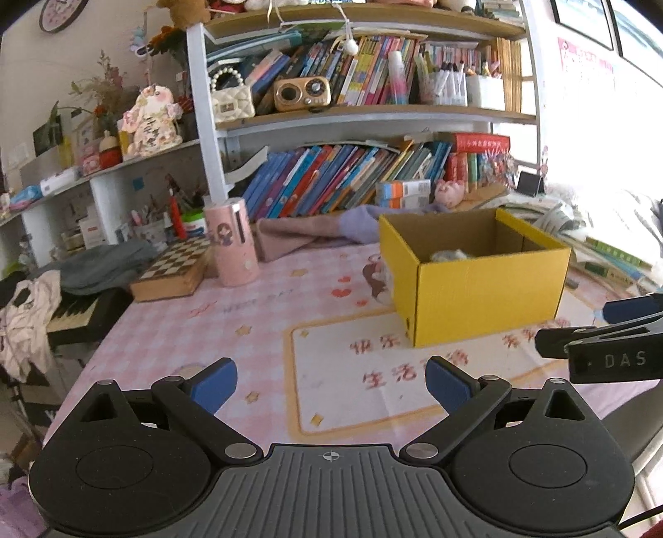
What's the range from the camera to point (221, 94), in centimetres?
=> Roughly 61.0 centimetres from the viewpoint.
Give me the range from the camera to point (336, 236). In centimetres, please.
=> 73.2 centimetres, roughly.
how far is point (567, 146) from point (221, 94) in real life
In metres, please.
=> About 1.422 metres.
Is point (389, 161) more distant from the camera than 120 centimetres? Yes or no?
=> no
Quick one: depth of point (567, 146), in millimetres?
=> Roughly 1013 millimetres.
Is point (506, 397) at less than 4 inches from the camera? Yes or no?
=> yes
